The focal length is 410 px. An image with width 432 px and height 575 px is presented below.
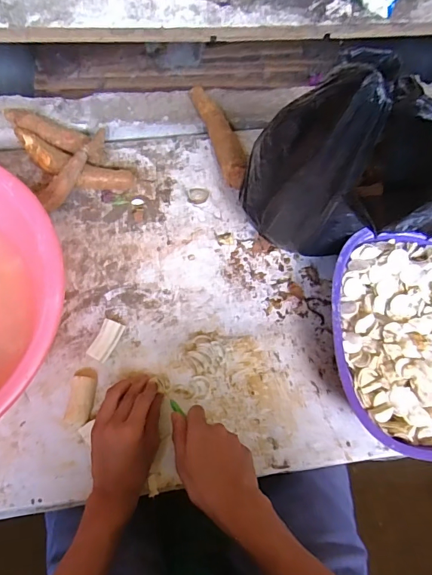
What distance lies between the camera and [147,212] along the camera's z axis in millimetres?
650

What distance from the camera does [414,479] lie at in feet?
3.64

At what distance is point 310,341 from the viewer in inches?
23.01

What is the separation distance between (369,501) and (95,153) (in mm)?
1049

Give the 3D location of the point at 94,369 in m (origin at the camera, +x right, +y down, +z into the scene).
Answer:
(-0.163, 0.111, 0.529)

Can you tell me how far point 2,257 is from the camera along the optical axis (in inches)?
21.95

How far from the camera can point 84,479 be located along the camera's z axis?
1.546ft

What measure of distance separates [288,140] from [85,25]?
49.9 centimetres

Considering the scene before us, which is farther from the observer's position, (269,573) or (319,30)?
(319,30)

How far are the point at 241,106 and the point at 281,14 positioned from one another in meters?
0.21

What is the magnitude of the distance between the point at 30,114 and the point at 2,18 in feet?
0.68

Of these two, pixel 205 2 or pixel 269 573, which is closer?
pixel 269 573

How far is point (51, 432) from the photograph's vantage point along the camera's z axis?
0.49m

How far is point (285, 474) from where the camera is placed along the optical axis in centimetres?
52.2

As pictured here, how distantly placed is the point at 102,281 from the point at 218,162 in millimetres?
266

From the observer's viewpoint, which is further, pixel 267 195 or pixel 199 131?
pixel 199 131

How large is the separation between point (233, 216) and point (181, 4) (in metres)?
0.43

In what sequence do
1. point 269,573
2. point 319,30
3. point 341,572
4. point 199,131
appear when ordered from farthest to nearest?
point 319,30 > point 199,131 > point 341,572 > point 269,573

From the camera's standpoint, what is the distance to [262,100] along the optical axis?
2.491ft

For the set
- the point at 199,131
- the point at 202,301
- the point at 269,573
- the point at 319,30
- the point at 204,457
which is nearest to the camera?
the point at 269,573

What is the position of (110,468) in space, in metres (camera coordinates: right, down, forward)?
(-0.117, 0.201, 0.429)

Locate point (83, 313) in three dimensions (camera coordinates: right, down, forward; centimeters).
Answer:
(-18.9, 3.7, 56.7)

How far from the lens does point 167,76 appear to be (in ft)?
5.12
